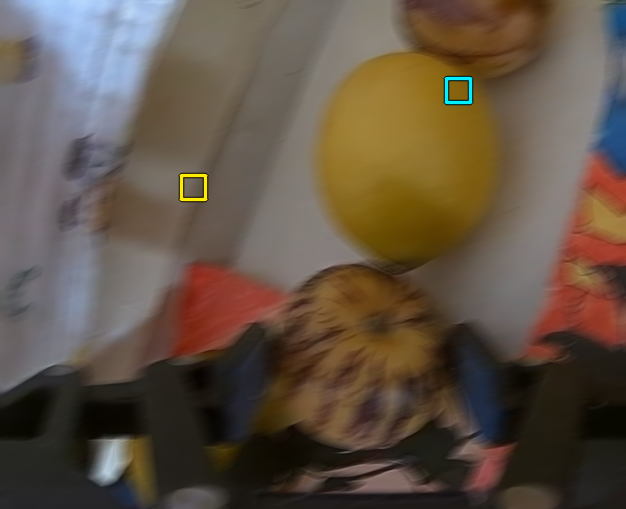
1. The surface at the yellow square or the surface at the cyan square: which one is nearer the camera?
the surface at the cyan square
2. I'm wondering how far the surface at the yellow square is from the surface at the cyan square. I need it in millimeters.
131 millimeters
